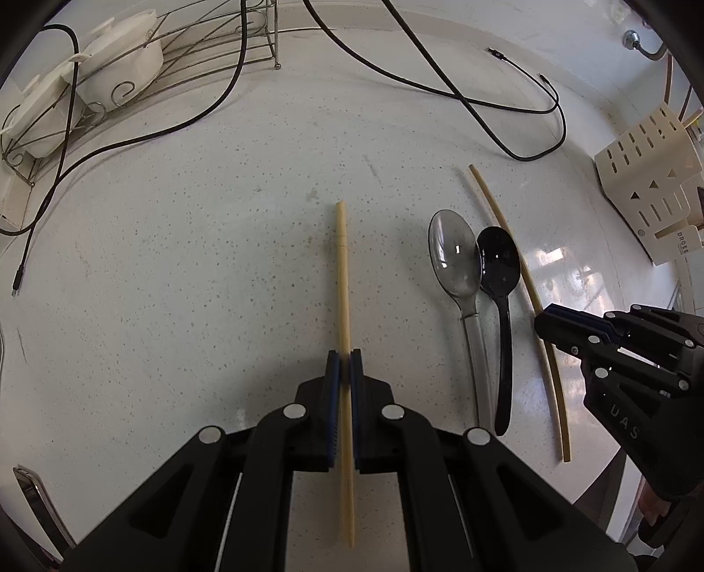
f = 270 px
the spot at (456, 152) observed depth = 169 mm
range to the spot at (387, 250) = 145 mm
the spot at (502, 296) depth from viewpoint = 140 mm
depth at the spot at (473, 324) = 135 mm
